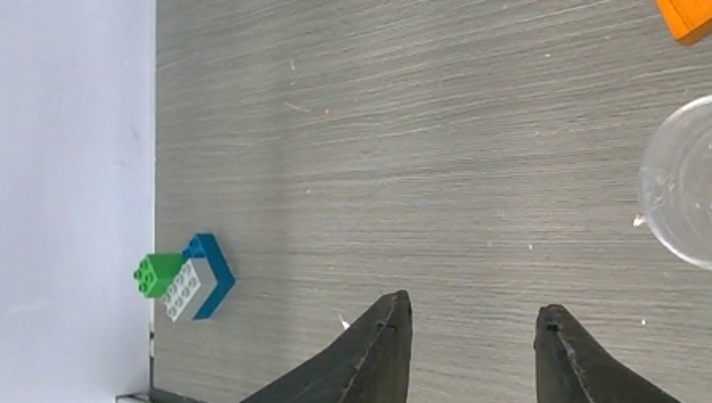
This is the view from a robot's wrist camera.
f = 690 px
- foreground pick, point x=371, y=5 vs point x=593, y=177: Point x=593, y=177.
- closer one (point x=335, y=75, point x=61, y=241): Point x=335, y=75.
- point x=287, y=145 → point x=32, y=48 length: 355 mm.
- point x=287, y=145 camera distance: 664 mm.
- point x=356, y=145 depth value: 596 mm.
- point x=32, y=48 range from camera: 838 mm.
